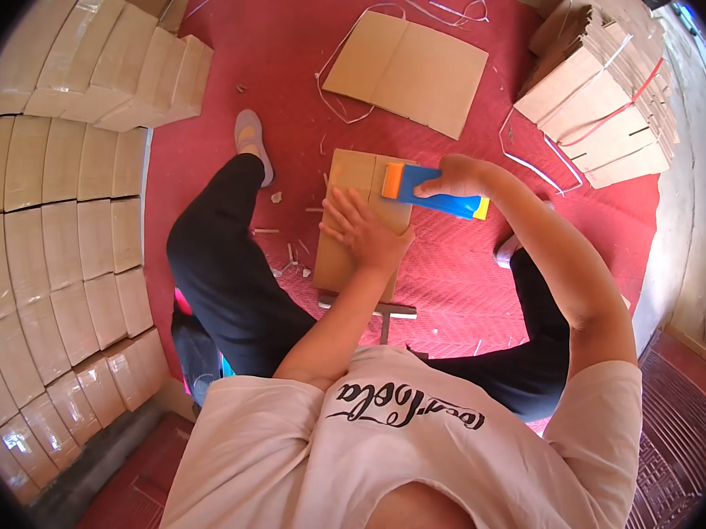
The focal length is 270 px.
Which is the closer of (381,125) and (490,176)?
(490,176)

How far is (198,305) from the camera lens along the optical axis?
32.5 cm

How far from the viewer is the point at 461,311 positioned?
2.402 feet

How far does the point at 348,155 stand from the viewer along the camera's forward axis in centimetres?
42.9

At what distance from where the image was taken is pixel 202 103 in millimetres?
662

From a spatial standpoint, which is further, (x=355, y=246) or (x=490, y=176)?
(x=355, y=246)

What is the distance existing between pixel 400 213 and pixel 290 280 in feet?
1.411

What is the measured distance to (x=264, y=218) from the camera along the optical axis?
729 millimetres

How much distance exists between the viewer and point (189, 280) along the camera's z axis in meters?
0.307

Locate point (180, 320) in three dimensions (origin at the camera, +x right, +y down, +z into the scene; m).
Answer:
(-0.377, 0.123, 0.498)

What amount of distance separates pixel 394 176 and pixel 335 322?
9.08 inches

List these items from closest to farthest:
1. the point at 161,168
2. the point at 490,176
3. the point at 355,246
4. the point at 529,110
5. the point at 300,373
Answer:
the point at 490,176, the point at 300,373, the point at 355,246, the point at 529,110, the point at 161,168

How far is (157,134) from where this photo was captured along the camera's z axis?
699mm

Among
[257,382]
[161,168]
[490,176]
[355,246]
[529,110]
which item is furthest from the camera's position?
[161,168]

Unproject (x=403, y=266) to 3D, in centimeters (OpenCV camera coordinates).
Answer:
(13.5, 0.5, 71.4)

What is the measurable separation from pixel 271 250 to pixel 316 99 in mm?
443

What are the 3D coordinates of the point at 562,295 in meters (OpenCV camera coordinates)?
(0.223, 0.034, 0.224)

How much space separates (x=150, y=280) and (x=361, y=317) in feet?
3.012

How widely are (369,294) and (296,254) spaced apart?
410 mm

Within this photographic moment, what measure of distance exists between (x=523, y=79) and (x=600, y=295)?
72.7cm

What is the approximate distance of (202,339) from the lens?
0.494m

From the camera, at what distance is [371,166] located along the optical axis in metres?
0.427

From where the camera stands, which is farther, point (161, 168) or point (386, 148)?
point (161, 168)
